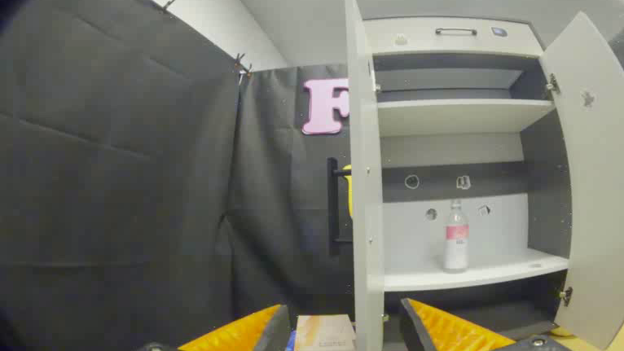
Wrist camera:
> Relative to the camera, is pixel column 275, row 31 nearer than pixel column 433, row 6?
no
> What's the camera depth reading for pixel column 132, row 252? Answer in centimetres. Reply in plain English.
I'd say 71.9 cm.
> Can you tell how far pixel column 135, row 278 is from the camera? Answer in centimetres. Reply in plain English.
69.7 cm.
